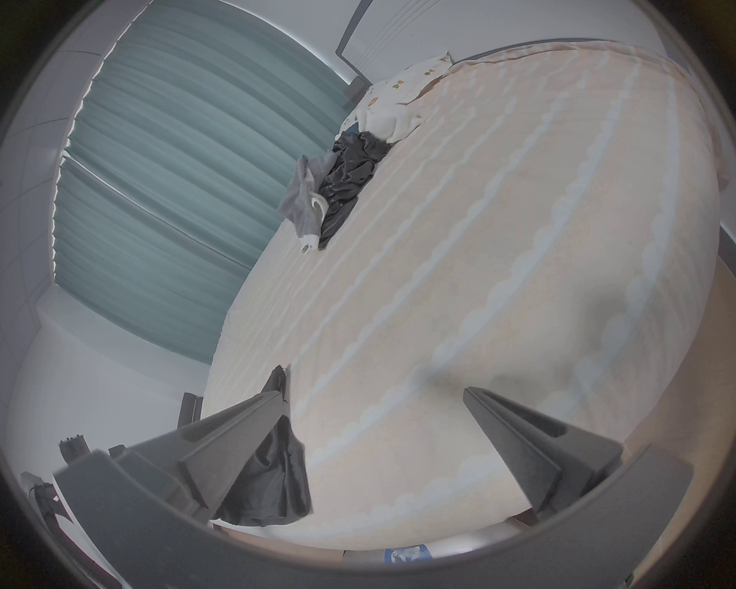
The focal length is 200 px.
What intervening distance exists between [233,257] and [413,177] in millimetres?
1797

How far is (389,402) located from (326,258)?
28.9 centimetres

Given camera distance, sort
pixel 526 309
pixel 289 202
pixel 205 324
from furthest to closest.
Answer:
pixel 205 324 → pixel 289 202 → pixel 526 309

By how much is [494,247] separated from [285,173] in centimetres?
164.5

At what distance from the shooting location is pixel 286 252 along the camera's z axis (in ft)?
2.20

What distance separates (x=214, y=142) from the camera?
0.98 m

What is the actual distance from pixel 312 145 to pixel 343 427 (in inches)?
67.09

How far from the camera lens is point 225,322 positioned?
4.243 ft

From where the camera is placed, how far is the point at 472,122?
0.23 metres

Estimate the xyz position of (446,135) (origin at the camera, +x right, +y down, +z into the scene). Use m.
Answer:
(0.134, -0.269, 0.268)

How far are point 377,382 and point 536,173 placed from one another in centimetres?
24.5

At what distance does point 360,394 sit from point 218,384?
874 mm

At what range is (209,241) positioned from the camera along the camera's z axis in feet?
4.55

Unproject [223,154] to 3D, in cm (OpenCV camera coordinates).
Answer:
(-105.2, -102.3, 106.3)

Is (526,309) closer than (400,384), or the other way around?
(526,309)

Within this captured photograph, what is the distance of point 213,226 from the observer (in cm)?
133.8

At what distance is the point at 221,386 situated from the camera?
0.63 meters

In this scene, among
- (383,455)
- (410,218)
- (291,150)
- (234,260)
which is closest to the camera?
(383,455)

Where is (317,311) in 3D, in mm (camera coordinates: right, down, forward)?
(-78, 26, 307)

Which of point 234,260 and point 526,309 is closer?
point 526,309

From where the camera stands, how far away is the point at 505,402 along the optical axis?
0.07 m

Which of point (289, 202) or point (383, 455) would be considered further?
point (289, 202)

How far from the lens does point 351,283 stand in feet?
0.90
